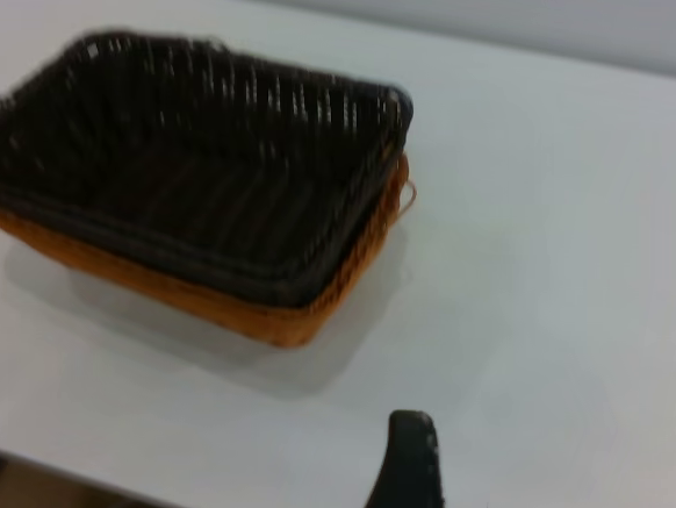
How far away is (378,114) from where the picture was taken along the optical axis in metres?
0.498

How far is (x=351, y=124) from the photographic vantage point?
51.8cm

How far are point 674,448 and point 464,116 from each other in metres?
0.311

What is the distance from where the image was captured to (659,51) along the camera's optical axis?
65.5 cm

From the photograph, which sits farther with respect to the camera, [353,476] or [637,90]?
[637,90]

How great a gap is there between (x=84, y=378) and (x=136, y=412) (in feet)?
0.151

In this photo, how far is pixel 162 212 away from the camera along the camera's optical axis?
21.62 inches

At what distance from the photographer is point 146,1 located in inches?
28.10

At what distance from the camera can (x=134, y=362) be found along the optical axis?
48.1 centimetres

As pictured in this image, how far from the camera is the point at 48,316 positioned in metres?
0.503

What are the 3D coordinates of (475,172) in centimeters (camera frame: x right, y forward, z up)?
(11.2, 57.8, 6.6)

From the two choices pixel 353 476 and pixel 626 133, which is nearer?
pixel 353 476

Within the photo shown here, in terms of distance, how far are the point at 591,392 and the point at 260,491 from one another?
0.224 meters

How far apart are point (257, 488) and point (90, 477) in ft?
0.340

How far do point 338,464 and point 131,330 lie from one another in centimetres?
17.3

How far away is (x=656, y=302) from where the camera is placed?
507 millimetres

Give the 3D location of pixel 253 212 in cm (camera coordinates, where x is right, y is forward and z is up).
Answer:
(-6.5, 54.8, 3.2)

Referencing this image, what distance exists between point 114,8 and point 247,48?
15.0cm

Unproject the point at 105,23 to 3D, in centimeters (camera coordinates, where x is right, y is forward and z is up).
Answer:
(-22.6, 69.5, 22.4)

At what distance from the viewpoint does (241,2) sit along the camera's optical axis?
0.711 meters
